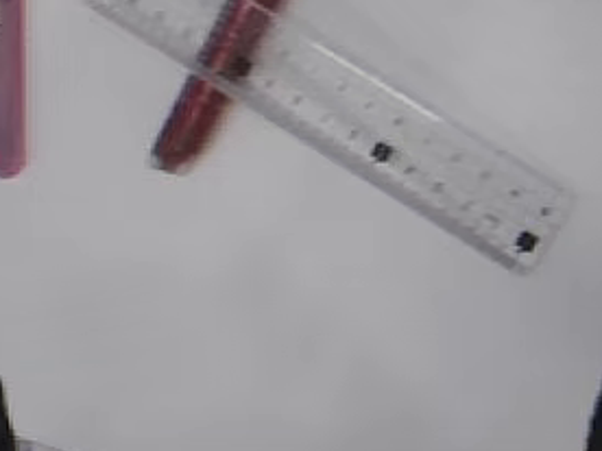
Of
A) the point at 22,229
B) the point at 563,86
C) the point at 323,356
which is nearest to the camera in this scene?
the point at 563,86

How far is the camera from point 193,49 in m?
0.331

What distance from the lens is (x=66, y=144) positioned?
366mm

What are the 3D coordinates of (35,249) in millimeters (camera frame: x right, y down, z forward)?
(-93, 8, 375)

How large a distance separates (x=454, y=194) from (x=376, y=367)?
6.0cm

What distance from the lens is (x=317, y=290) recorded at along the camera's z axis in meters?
0.340

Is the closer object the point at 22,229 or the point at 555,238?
the point at 555,238

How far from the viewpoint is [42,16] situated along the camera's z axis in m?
0.363

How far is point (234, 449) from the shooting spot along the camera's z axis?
1.170ft

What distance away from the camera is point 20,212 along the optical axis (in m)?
0.375

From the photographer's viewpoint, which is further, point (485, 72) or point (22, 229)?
point (22, 229)

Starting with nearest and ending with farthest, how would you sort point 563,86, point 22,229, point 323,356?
point 563,86 < point 323,356 < point 22,229

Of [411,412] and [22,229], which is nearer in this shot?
[411,412]

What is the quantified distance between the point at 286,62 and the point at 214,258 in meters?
0.070

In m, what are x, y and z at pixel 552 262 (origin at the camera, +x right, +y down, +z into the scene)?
(0.074, 0.011, 0.313)

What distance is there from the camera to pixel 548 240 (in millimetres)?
312

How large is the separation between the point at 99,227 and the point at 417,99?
0.119 metres

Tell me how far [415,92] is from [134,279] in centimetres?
11.6

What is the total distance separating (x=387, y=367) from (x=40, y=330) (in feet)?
0.414

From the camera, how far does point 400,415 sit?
33.5cm

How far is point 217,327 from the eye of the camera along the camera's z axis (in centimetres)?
35.4

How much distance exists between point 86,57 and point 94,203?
5.0 centimetres

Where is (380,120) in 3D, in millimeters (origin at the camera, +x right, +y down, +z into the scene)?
(24, -32, 320)
